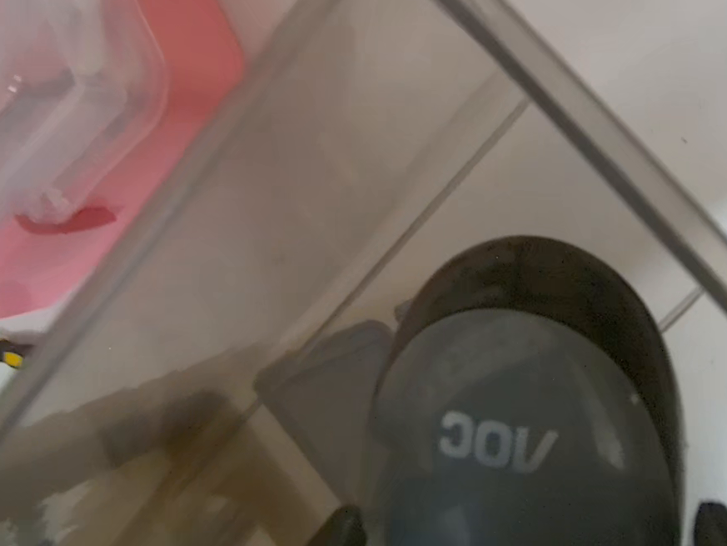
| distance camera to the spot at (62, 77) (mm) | 287 |
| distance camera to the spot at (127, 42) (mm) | 298 |
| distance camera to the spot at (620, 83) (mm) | 239 |
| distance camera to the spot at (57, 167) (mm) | 322 |
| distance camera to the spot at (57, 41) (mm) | 289 |
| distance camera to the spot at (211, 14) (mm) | 355 |
